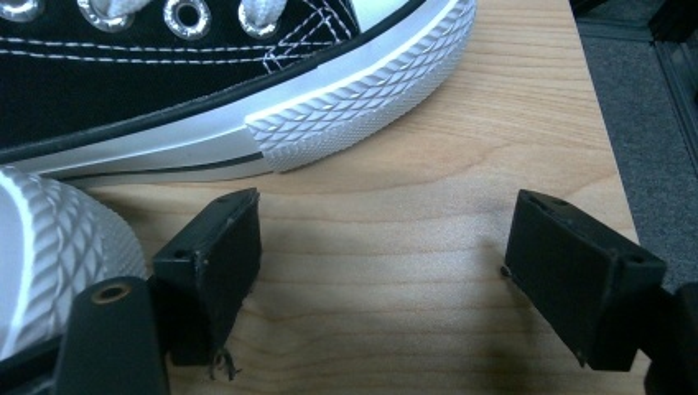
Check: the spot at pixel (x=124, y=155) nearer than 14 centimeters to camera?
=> yep
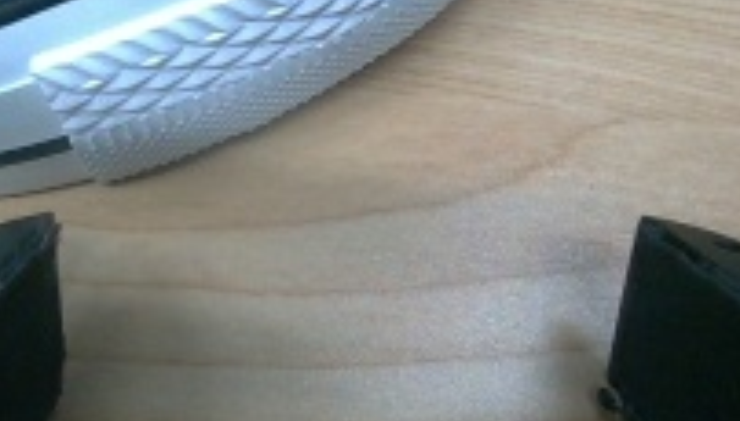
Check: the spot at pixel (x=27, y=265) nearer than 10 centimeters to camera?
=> yep
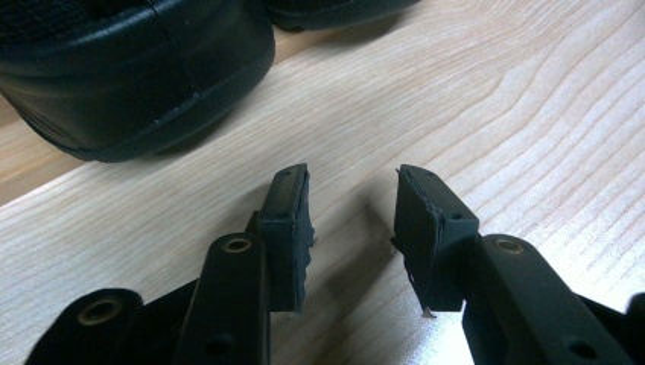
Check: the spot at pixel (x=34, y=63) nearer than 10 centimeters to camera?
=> yep
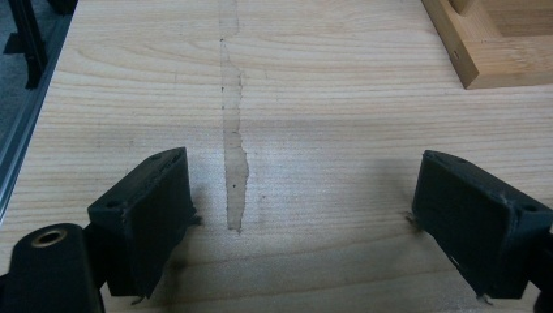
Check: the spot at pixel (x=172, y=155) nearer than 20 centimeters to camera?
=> yep
